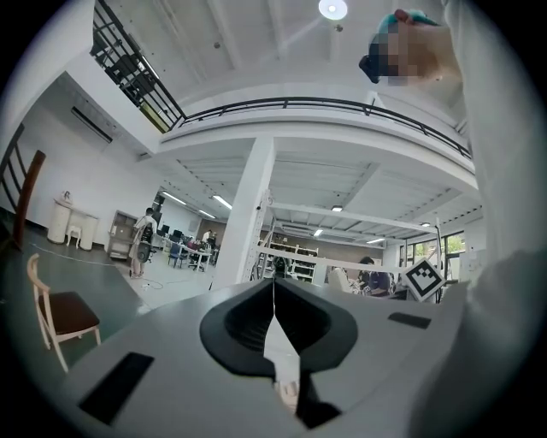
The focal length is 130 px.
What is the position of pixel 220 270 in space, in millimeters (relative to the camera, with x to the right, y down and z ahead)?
(-433, 448, 990)

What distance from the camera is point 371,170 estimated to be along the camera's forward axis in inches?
62.75

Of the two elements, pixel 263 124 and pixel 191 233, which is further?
pixel 191 233

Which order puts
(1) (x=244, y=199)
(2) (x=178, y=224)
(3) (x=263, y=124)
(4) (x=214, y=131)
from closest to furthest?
(1) (x=244, y=199) → (3) (x=263, y=124) → (4) (x=214, y=131) → (2) (x=178, y=224)

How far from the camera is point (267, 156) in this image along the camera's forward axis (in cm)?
125.7

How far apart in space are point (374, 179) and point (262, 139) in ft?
5.625

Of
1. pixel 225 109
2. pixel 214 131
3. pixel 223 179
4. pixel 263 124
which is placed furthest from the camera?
pixel 223 179

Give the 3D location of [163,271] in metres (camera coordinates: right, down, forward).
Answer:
(-3.303, 1.664, 3.083)

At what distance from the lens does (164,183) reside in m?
3.764

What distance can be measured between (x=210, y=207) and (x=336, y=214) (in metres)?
4.707

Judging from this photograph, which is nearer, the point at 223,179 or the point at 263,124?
the point at 263,124

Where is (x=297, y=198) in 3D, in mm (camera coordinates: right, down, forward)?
(675, -479, 3303)

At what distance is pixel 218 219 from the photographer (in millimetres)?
4661

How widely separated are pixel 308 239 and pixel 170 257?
5348 mm

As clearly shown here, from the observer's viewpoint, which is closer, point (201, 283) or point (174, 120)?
point (174, 120)

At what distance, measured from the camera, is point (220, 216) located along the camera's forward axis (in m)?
4.528

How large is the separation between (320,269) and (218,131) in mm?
5803

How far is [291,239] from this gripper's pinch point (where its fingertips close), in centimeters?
472.7

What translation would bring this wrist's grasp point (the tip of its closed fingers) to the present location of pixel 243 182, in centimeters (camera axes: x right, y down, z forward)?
(-28.5, -38.7, 109.3)

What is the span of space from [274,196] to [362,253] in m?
3.868

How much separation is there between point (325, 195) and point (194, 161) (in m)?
3.091

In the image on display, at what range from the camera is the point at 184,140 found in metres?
1.727

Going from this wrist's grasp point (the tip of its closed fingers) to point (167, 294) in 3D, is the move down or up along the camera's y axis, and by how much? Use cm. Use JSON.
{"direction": "down", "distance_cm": 156.6}

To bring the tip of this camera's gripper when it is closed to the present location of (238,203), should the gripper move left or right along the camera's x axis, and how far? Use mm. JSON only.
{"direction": "left", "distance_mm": 315}

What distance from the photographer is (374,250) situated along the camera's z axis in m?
4.076

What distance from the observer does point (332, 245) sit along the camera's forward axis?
173.22 inches

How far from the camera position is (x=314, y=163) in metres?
1.975
